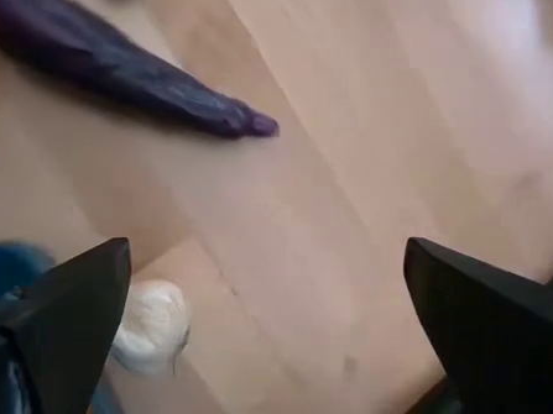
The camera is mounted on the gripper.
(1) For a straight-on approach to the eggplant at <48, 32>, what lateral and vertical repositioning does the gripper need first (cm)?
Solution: 9.4 centimetres to the left, 6.1 centimetres up
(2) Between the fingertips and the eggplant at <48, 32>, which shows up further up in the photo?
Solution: the eggplant at <48, 32>
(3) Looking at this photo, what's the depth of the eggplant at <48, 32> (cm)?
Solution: 18.5 centimetres
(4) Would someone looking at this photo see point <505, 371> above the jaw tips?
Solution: no
